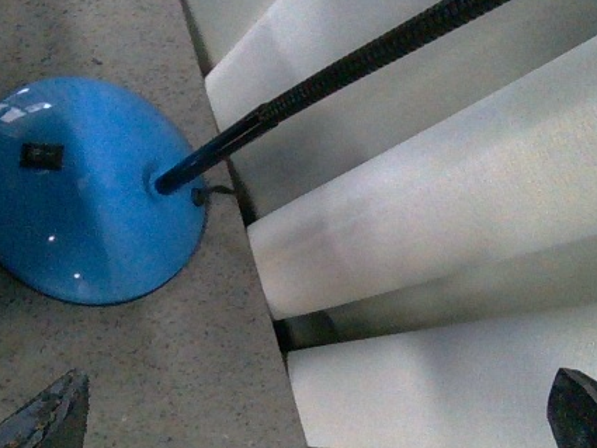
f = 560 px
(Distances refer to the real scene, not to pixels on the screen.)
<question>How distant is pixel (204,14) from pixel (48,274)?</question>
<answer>My estimate is 24.8 cm.</answer>
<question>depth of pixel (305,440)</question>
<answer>The camera is 37.2 cm from pixel (305,440).</answer>
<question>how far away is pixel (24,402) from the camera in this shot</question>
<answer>Roughly 27.7 cm from the viewpoint.</answer>
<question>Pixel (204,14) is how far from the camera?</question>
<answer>I'd estimate 44.1 cm.</answer>
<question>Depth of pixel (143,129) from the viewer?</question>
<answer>The depth is 34.3 cm.</answer>
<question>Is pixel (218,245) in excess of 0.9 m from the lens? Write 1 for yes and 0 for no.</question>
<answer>0</answer>
